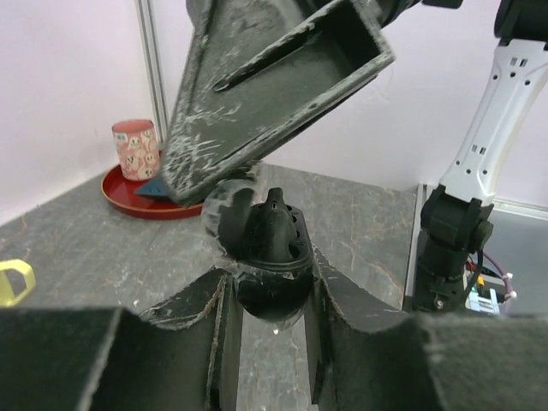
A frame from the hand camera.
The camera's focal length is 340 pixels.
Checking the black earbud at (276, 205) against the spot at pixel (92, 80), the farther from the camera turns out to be the spot at pixel (92, 80).
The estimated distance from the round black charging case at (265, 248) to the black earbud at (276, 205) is 2.4 centimeters.
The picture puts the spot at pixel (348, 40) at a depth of 10.9 centimeters.
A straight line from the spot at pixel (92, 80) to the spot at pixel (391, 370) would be 89.7 centimeters long.
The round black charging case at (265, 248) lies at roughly 10.9 centimeters from the camera.
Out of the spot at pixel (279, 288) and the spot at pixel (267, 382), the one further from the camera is the spot at pixel (267, 382).
